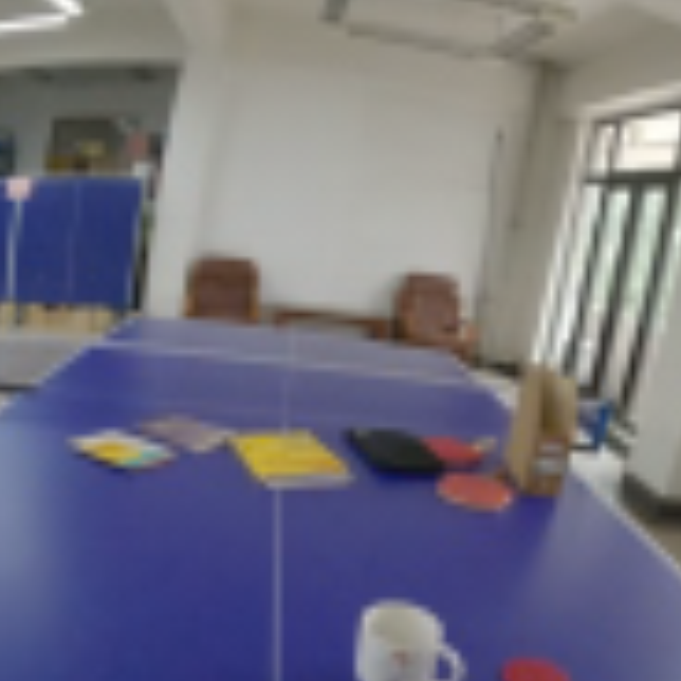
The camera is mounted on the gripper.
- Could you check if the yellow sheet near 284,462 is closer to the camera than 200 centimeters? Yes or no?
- yes
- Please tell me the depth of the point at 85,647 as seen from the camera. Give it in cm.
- approximately 67.7 centimeters
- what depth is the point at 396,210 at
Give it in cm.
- approximately 694.4 centimeters
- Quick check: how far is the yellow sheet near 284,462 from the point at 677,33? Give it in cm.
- approximately 494.7 centimeters
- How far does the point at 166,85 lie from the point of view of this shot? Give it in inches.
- approximately 336.7 inches
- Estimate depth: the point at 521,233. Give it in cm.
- approximately 703.7 centimeters
